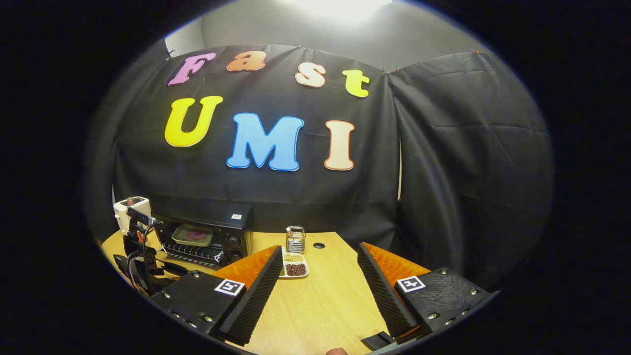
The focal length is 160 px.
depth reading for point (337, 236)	31.2 inches
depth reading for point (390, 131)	35.5 inches
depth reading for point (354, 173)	34.2 inches
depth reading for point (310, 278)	16.4 inches
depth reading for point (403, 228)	33.5 inches
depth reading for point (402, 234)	33.7 inches
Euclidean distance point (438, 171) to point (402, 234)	19.7 inches
